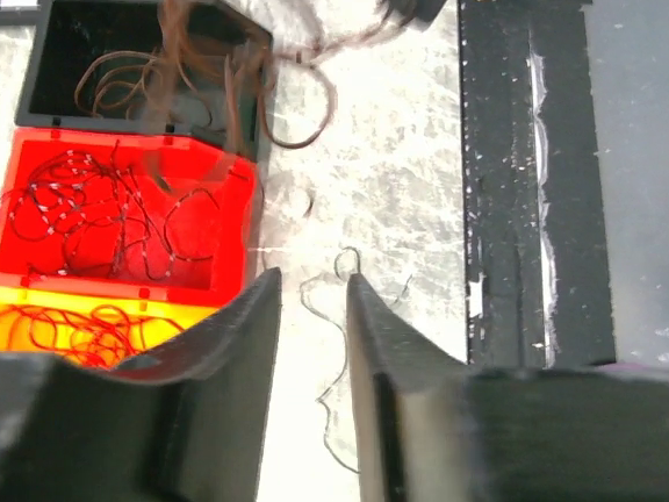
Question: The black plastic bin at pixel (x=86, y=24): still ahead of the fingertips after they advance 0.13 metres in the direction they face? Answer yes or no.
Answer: yes

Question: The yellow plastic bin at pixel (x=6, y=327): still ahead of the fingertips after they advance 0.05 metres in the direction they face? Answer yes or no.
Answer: yes

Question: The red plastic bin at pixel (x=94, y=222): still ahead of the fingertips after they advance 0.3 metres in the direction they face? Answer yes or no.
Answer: no

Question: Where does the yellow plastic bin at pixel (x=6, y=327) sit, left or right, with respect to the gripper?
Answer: left

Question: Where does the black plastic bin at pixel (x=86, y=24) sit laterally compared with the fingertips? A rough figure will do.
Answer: left: 21 centimetres

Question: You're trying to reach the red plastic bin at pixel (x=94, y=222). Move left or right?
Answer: left

